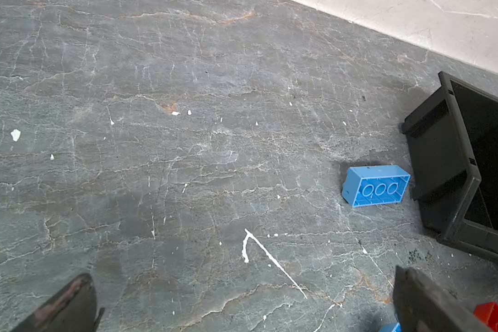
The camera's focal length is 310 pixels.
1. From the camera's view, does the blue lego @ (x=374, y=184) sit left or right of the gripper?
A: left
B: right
B
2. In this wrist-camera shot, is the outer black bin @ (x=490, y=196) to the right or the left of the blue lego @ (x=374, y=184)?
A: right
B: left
A
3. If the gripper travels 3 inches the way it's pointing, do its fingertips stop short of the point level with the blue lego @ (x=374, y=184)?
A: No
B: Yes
B
